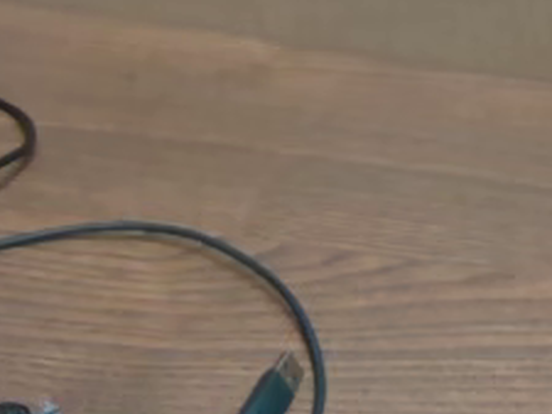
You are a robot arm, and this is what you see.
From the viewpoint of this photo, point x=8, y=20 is 60 cm away.
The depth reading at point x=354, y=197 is 45 cm.
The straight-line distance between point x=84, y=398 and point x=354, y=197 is 19 cm.
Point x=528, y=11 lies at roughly 58 cm from the camera.
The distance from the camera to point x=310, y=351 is 35 cm.
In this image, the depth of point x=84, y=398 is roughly 32 cm.
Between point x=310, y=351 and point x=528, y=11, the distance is 36 cm.
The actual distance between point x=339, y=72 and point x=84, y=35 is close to 18 cm.
